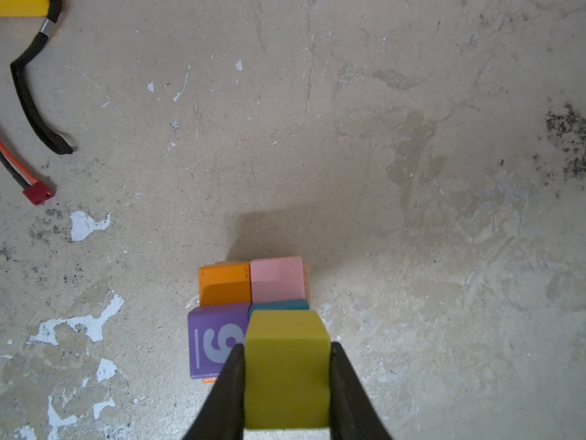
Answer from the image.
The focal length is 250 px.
The camera sees the pink block at (x=276, y=279) at a depth of 14cm.
The camera sees the orange block at (x=224, y=283) at a depth of 14cm.
The camera sees the yellow block at (x=286, y=380) at a depth of 9cm.
The camera sees pixel (x=420, y=94) at a depth of 20cm.
The camera sees pixel (x=68, y=217) at a depth of 18cm.
The camera sees pixel (x=87, y=123) at a depth of 18cm.
The straight-line distance between the yellow block at (x=286, y=380) and pixel (x=87, y=123) is 22cm.
